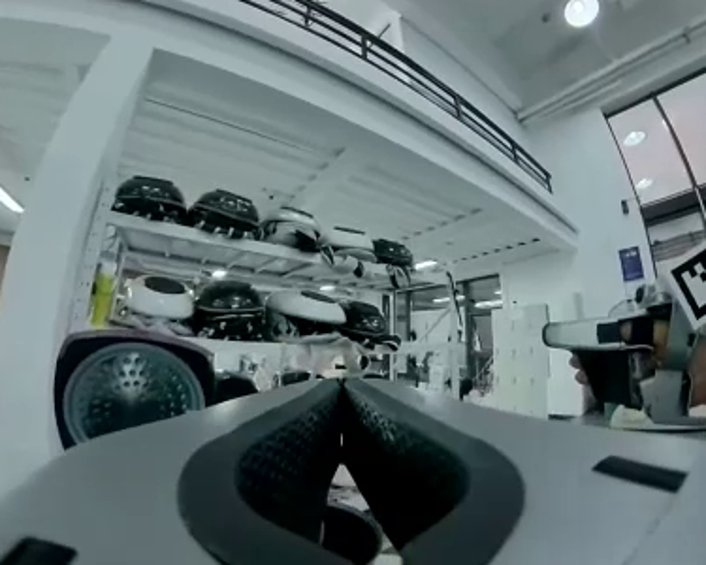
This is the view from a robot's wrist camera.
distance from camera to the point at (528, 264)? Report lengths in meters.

That's 4.587 m.

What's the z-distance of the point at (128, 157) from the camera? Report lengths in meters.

The point at (128, 157) sits about 2.047 m away.

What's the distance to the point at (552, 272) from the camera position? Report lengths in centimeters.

Close to 420.2 cm.

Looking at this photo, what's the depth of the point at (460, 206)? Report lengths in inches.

It's 125.9 in away.

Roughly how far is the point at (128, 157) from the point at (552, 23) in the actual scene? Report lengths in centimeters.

They're about 638.3 cm apart.

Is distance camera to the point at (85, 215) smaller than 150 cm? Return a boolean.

True

